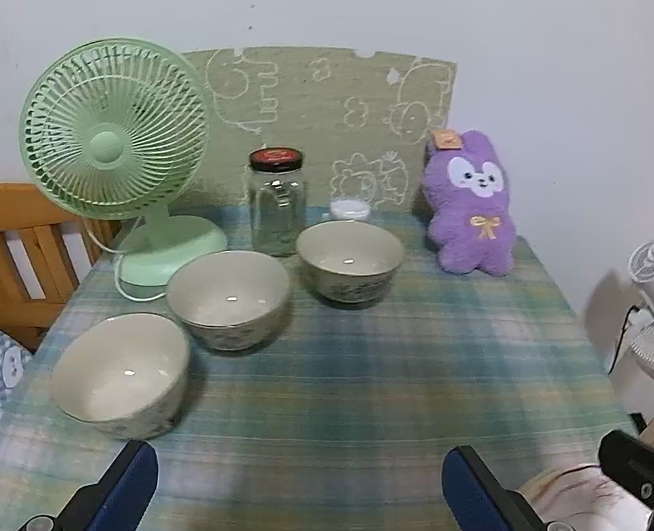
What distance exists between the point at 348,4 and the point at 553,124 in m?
0.37

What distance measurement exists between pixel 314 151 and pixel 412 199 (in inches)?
7.07

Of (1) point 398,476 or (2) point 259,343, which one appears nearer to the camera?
(1) point 398,476

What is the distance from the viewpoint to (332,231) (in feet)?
1.61

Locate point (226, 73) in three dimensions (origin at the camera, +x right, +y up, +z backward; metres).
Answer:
(-0.141, 0.292, -0.529)

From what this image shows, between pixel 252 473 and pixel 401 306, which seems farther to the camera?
pixel 401 306

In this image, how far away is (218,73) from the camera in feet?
1.74

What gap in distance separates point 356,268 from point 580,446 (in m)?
0.33

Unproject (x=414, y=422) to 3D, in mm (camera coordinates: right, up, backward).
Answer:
(82, -139, -333)

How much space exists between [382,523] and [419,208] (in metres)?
0.51

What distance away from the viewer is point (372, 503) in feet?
0.87

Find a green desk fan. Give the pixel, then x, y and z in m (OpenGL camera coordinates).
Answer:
(113, 144), at (-0.204, 0.127, -0.338)

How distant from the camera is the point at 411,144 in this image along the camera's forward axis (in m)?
0.60

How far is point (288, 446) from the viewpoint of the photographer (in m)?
0.31

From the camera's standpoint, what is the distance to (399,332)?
43.3cm

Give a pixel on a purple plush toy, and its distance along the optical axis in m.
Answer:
(471, 209), 0.519 m

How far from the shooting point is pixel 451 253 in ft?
1.74

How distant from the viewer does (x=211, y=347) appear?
1.184 feet

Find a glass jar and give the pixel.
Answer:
(275, 202)

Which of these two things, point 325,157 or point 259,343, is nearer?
point 259,343
